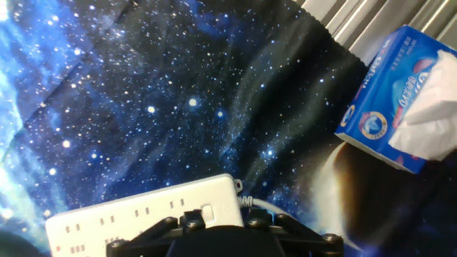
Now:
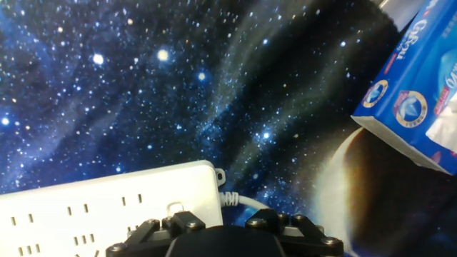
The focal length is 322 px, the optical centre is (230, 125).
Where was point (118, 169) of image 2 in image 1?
[167, 183]
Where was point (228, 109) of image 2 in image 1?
[240, 136]
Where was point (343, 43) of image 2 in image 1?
[321, 80]
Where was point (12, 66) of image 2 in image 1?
[97, 119]
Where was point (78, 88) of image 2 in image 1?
[139, 129]
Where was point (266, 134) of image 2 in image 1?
[270, 152]
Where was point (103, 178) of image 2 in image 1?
[156, 190]
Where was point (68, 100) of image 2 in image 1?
[133, 138]
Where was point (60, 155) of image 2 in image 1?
[129, 176]
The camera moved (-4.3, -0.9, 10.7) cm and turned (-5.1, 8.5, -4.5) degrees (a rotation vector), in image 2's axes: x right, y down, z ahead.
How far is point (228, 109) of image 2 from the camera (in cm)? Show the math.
Match in image 1: (240, 136)
Lens distortion: small
Without the rotation = (240, 136) rotated by (5.1, -8.5, 4.5) degrees = (192, 106)
Shift in x = 192 - 228 = -36 px
Pixels from centre = 192 - 230 = -38 px
Depth = (focal length * move right - pixels from centre * move ahead) / shift = (322 * (-4.3) - (-38) * 10.7) / (-36) = (-1384.6 - (-406.6)) / (-36) = -978 / (-36) = 27.2 cm
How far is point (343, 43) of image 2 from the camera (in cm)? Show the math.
Match in image 1: (321, 80)
Lens distortion: small
Without the rotation = (321, 80) rotated by (5.1, -8.5, 4.5) degrees = (276, 58)
Shift in x = 276 - 343 = -67 px
Pixels from centre = 276 - 230 = 46 px
Depth = (focal length * move right - pixels from centre * move ahead) / shift = (322 * (-4.3) - 46 * 10.7) / (-67) = (-1384.6 - 492.2) / (-67) = -1876.8 / (-67) = 28.0 cm
